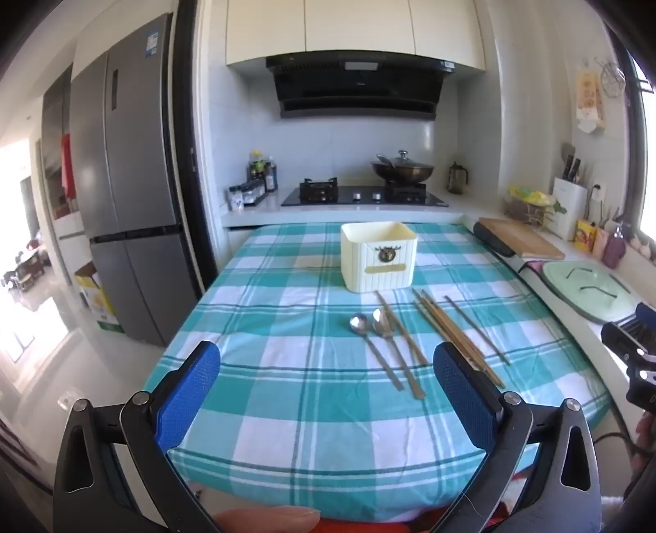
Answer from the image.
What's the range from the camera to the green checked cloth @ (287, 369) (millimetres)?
Relative to the camera, the green checked cloth @ (287, 369) sits at a depth of 388 millimetres.

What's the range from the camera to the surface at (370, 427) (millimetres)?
Relative to the camera, the surface at (370, 427) sits at a depth of 288 millimetres.

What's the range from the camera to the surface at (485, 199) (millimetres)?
Relative to the camera, the surface at (485, 199) sits at a depth of 1077 millimetres.

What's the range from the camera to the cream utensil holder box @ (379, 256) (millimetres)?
Relative to the camera, the cream utensil holder box @ (379, 256) sits at a depth of 532 millimetres.

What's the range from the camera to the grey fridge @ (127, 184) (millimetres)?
Relative to the camera, the grey fridge @ (127, 184) sits at a depth of 869 millimetres.

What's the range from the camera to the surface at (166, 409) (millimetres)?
Relative to the camera, the surface at (166, 409) sits at a depth of 61 millimetres.

